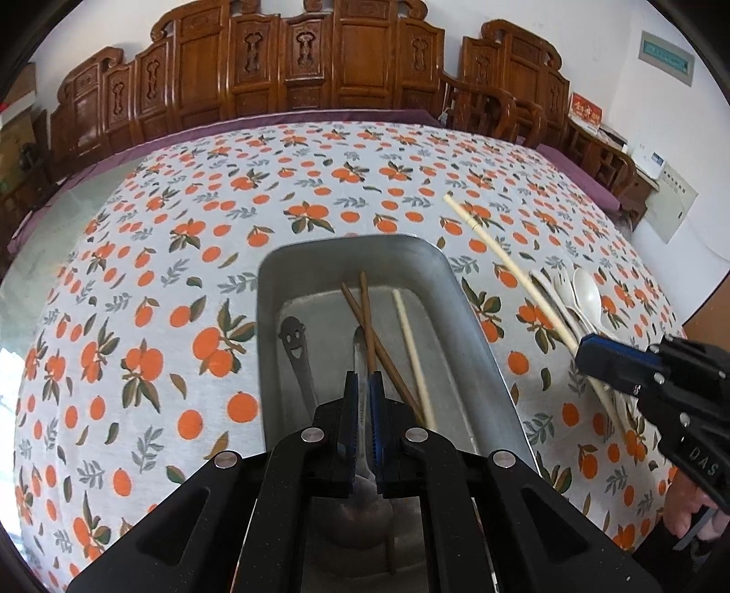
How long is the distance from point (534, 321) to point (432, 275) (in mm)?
116

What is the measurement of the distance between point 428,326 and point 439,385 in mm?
48

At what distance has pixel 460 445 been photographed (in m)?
0.16

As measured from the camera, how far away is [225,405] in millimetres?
162

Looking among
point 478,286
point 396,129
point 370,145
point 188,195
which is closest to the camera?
point 478,286

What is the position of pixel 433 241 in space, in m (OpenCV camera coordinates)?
(0.070, -0.070, 0.275)

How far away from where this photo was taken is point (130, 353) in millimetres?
172

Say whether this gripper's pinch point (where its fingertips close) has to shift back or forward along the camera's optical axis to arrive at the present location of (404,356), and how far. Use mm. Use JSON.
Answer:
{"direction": "forward", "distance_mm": 65}

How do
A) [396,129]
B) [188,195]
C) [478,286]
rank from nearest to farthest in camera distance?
[478,286]
[188,195]
[396,129]

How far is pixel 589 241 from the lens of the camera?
1.103 ft

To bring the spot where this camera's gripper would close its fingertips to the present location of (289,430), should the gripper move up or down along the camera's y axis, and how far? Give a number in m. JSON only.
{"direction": "down", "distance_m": 0.039}

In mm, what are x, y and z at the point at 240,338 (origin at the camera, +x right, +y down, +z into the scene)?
(-92, 21, 193)

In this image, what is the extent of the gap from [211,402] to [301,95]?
120.9cm

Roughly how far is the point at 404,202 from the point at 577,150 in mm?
1472

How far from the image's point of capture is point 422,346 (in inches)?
7.95

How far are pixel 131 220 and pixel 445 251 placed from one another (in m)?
0.41

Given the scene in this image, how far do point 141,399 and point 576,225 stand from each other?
0.60m

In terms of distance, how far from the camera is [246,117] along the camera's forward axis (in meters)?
0.86

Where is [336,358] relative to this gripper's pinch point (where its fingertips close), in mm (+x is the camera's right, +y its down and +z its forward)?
(-19, -2, 59)

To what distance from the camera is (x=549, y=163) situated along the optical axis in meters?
0.54

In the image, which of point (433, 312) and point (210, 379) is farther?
point (433, 312)

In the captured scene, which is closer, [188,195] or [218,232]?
[218,232]

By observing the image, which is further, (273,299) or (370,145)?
(370,145)

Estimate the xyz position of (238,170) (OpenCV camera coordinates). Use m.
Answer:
(-0.186, -0.206, 0.348)

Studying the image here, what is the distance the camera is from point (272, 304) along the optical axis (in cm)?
19.2

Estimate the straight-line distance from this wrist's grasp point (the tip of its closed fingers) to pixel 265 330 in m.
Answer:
0.07

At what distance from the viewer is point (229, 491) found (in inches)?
2.11
